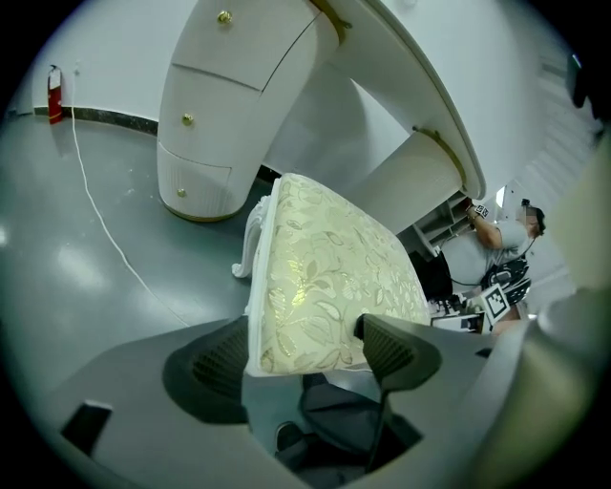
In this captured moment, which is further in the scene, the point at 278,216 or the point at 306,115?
the point at 306,115

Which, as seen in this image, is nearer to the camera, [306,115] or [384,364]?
[384,364]

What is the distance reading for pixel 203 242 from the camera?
1.476 ft

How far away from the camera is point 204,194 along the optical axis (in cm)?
39.2

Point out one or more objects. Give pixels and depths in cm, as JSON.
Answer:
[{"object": "cushion", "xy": [326, 270], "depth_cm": 10.9}]

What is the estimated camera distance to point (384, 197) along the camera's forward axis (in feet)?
1.65

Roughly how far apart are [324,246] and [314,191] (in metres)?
0.06

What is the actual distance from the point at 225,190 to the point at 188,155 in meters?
0.16

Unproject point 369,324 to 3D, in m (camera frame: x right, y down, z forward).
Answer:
(0.037, 0.047, 0.074)

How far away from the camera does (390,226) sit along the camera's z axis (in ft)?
1.85

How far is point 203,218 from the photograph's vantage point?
1.506 ft

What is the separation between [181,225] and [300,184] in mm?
527

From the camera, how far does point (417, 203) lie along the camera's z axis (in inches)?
18.05

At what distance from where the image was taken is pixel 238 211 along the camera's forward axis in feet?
2.00

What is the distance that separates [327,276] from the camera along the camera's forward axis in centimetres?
10.7

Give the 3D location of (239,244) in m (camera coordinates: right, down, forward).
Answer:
(-0.260, 0.004, 0.526)

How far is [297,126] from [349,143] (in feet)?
0.81

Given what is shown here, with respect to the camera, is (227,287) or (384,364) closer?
(384,364)
